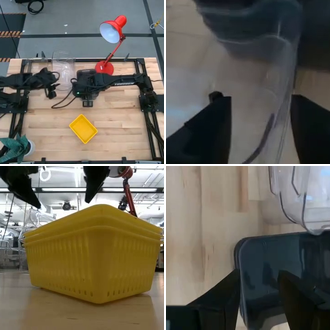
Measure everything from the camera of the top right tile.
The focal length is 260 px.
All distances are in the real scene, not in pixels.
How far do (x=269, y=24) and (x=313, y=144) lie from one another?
0.627 ft

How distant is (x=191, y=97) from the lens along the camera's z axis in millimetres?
347

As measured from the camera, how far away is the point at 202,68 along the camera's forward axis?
1.191ft

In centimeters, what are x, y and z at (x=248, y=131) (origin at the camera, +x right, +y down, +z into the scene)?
(0.0, 5.9, 31.7)

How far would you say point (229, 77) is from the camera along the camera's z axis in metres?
0.351

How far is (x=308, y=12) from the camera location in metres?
0.237

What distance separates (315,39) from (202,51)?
7.08 inches

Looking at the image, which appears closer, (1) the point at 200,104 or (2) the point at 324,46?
(2) the point at 324,46

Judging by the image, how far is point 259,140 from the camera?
31.0cm

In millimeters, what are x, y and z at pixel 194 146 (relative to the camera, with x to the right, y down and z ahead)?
(-13, 16, 64)

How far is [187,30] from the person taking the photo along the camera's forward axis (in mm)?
395

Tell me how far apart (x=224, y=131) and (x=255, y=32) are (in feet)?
0.673

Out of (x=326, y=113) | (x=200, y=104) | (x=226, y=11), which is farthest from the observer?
(x=200, y=104)

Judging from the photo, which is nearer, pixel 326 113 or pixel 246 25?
pixel 326 113

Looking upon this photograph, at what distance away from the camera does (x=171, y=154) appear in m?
0.060

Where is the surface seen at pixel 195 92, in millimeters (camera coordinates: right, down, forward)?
(-71, 14, 349)

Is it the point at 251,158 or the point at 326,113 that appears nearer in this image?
the point at 326,113

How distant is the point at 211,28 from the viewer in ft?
0.937

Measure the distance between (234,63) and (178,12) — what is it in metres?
0.142

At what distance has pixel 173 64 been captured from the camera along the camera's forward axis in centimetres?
37.3

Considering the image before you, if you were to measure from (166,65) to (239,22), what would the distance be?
6.39 inches

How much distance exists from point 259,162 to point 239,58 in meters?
0.140

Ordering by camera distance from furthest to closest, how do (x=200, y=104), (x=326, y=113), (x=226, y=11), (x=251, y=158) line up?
(x=200, y=104), (x=251, y=158), (x=226, y=11), (x=326, y=113)
